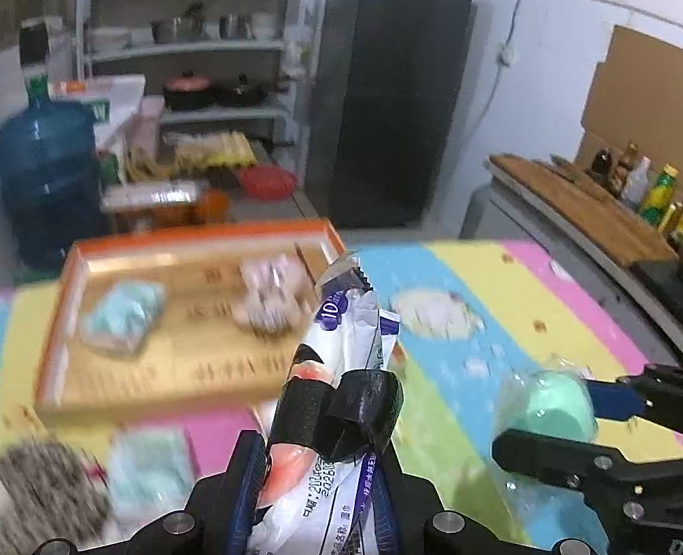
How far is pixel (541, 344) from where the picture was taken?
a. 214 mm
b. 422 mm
b. 422 mm

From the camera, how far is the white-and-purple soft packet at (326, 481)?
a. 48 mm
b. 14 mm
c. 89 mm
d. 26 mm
c. 89 mm

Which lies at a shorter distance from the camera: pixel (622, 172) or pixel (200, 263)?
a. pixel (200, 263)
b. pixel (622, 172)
a. pixel (200, 263)

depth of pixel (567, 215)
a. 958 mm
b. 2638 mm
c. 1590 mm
a. 958 mm

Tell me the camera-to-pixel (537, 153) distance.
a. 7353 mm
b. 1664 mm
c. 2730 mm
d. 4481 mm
b. 1664 mm

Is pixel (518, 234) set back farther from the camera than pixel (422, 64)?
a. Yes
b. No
b. No

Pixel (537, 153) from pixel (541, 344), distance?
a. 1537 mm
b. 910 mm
a. 1537 mm

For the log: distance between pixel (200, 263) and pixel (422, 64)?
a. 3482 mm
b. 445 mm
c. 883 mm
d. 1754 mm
d. 1754 mm

